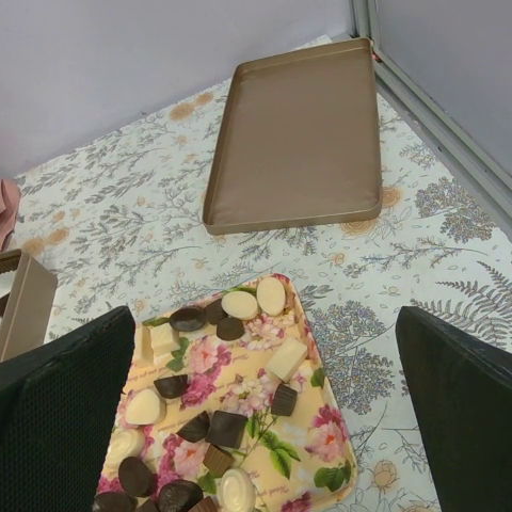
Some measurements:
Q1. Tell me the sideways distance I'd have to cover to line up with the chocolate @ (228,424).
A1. 1.3 inches left

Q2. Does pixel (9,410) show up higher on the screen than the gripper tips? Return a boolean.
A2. False

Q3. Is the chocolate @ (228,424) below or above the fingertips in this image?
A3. Below

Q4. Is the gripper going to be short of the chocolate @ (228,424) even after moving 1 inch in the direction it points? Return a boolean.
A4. True

